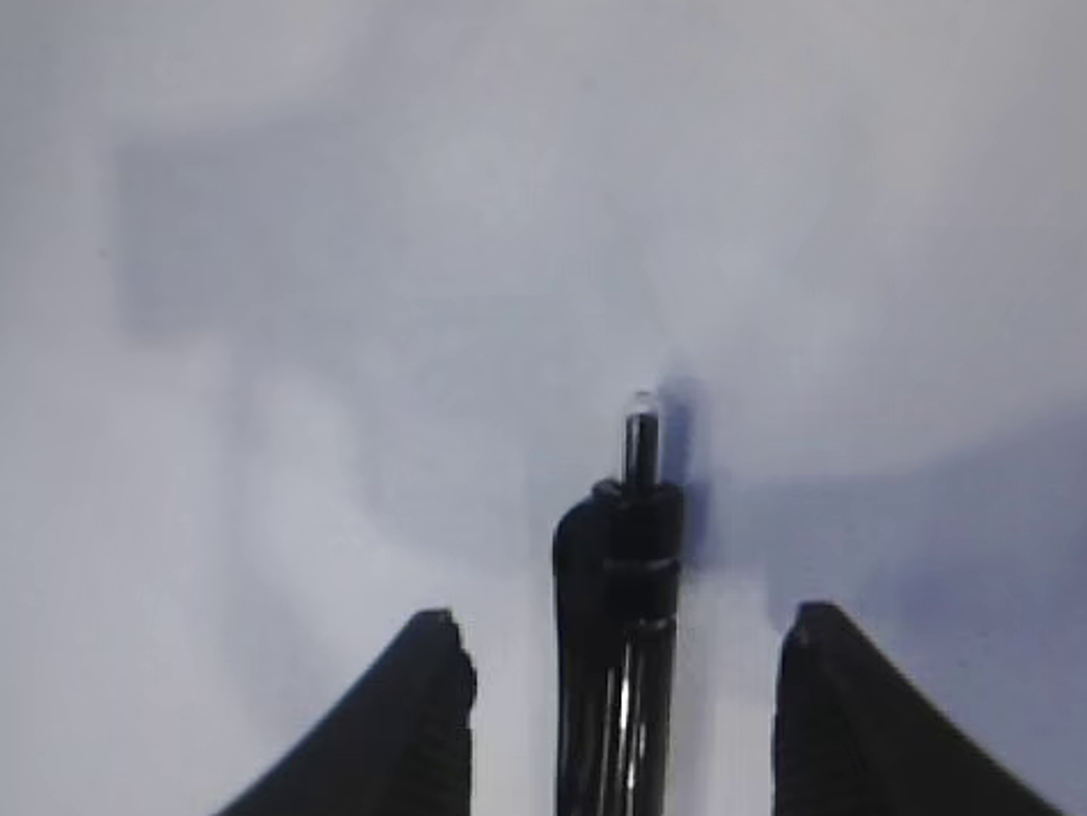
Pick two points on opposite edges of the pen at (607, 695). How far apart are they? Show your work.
True size ≈ 1.3 cm
Edges: (561, 693), (669, 699)
Size in the image = √((669 - 561)² + (699 - 693)²) = 108 px
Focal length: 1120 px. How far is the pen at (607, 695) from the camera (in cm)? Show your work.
Depth = focal length · true size / size in the image = 1120 · 1.3 / 108 = 13.5 cm
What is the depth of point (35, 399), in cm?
16.1
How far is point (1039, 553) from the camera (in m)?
0.131
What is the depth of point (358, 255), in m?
0.145
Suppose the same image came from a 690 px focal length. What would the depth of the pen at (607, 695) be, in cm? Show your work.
Depth = focal length · true size / size in the image = 690 · 1.3 / 108 = 8.3 cm
